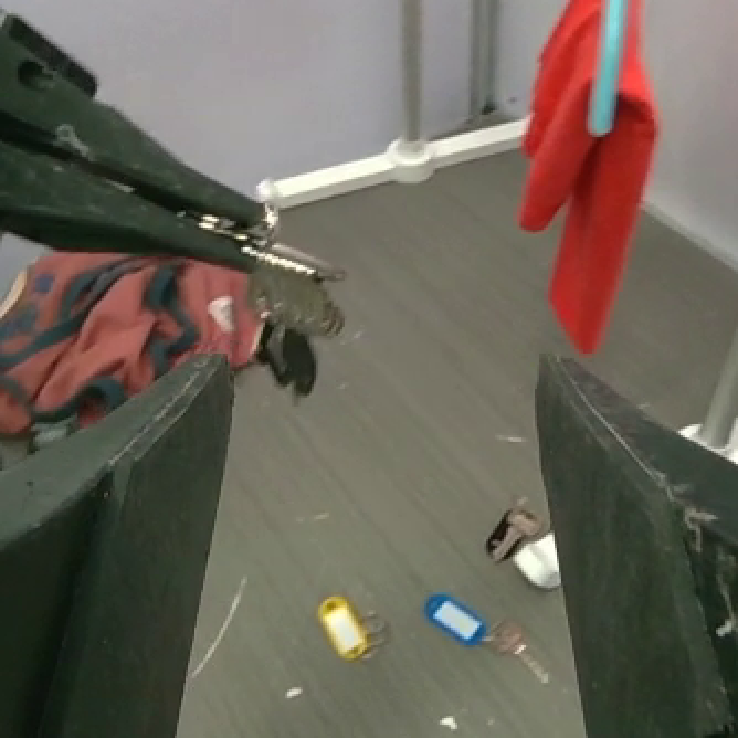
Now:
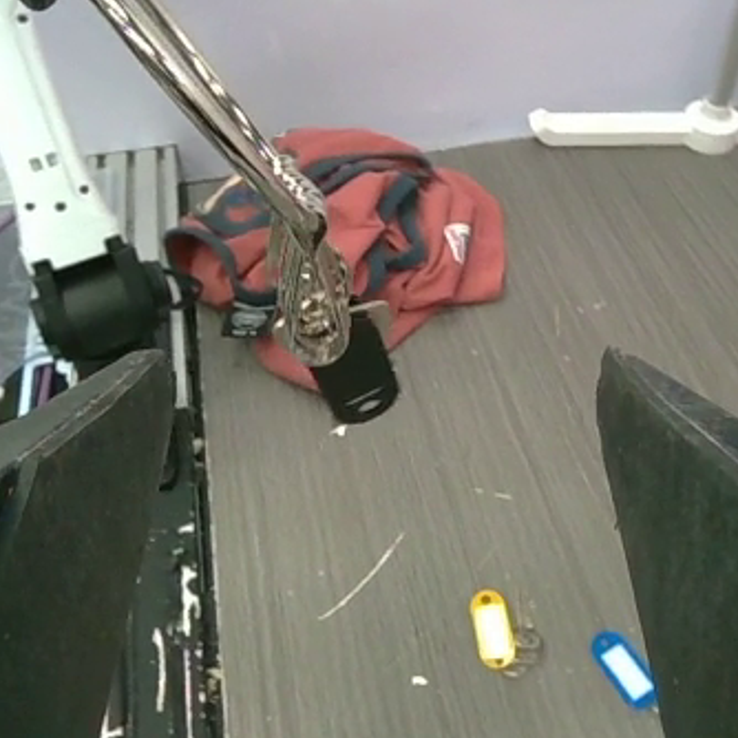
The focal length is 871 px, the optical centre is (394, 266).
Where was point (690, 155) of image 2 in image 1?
[400, 188]
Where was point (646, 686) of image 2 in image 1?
[475, 625]
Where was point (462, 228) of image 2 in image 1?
[225, 300]
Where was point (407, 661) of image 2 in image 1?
[279, 681]
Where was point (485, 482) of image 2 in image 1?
[303, 511]
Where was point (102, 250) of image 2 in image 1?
out of view
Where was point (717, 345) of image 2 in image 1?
[460, 339]
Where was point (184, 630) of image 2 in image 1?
hidden
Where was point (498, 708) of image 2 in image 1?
[365, 689]
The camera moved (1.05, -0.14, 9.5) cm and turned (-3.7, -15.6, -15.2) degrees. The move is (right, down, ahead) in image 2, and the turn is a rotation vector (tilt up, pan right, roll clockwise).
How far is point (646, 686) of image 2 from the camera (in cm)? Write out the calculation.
Match in image 1: (475, 625)
Lens distortion: small
Corrected for the turn = (475, 625) rotated by (3.7, 15.6, 15.2) degrees = (623, 617)
Parallax in y = 617 - 686 = -69 px
Pixels from centre = 617 - 266 = 351 px
Depth = (focal length * move down - pixels from centre * move ahead) / parallax = (871 * (-0.14) - 351 * 9.5) / (-69) = (-121.94 - 3334.5) / (-69) = -3456.44 / (-69) = 50.1 cm
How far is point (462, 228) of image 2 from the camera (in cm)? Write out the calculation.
Match in image 1: (225, 300)
Lens distortion: small
Corrected for the turn = (225, 300) rotated by (3.7, 15.6, 15.2) degrees = (466, 230)
Parallax in x = 466 - 462 = 4 px, too small to triangulate
Depth by eye ~ 74.8 cm
